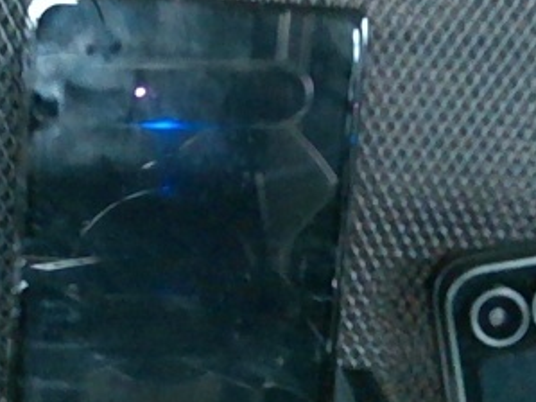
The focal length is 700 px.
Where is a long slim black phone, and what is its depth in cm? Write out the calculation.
Location: (180, 291)
Endpoints: (23, 273), (334, 294)
Apparent span = sqrt((334 - 23)^2 + (294 - 273)^2) = 312 px
Physical span ≈ 6.6 cm
Depth = focal length * physical span / apparent span = 700 * 6.6 / 312 = 14.8 cm
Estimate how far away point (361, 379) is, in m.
0.139
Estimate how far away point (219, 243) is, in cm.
14.6
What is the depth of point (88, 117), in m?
0.145
